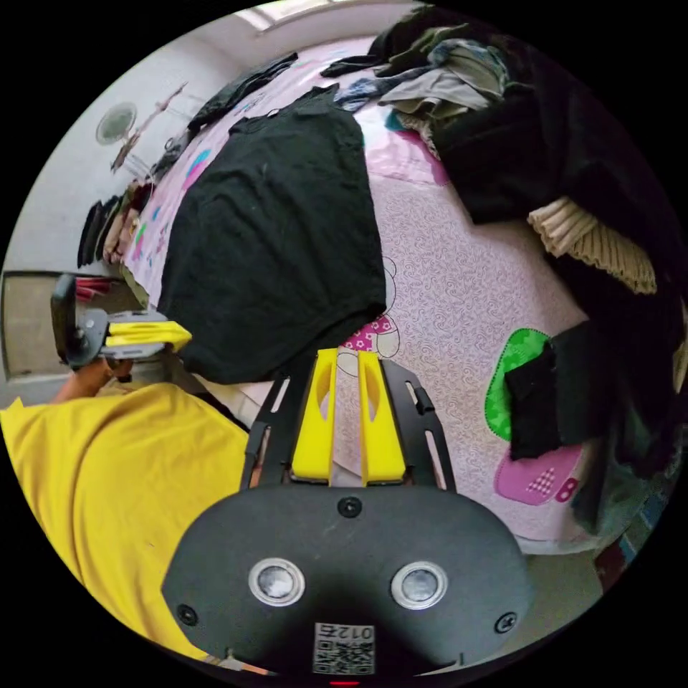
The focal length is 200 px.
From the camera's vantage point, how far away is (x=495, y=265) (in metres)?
0.22

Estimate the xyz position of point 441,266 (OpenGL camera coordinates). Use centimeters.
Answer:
(13.0, 11.4, -24.1)

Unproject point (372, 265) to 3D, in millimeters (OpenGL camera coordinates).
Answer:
(36, 119, -264)

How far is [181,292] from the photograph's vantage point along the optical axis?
40.5cm

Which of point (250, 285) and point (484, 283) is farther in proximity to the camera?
point (250, 285)

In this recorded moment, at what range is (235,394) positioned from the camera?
352mm

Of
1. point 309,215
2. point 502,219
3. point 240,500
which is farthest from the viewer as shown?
point 309,215

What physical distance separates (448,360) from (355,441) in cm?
16.9

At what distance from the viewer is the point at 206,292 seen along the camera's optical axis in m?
0.37

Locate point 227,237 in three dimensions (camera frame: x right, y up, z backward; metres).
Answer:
(-0.260, 0.248, -0.355)

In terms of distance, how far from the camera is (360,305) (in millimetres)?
267

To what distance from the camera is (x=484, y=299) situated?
225 mm

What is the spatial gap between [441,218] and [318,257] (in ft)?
0.64

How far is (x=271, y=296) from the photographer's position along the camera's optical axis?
1.027ft

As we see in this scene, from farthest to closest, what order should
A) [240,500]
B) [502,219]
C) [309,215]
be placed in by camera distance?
[309,215] → [502,219] → [240,500]

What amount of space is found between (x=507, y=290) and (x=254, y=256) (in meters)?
0.42

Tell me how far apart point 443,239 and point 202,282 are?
485 mm

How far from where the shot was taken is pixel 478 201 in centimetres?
19.5

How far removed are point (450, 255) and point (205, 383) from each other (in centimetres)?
53.4

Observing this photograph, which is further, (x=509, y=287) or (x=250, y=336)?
(x=250, y=336)

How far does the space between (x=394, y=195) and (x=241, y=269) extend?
30.0cm

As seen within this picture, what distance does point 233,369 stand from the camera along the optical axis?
0.34m

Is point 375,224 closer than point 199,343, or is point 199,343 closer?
point 375,224
